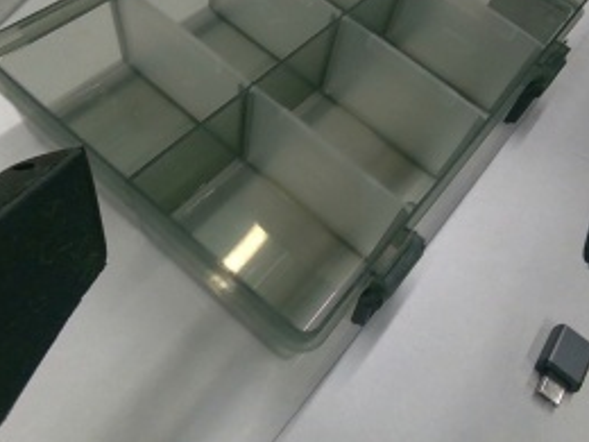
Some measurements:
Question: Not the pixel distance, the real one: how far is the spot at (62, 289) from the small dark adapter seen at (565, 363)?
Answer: Roughly 15.8 centimetres

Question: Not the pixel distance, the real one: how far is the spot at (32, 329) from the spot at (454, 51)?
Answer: Roughly 19.1 centimetres

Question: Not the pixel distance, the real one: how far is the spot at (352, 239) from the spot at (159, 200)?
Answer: Roughly 6.6 centimetres

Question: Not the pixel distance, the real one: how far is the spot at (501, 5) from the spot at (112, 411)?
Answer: Roughly 23.1 centimetres

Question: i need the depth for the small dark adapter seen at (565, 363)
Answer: Roughly 16.3 centimetres

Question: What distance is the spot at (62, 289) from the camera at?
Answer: Roughly 8.0 centimetres

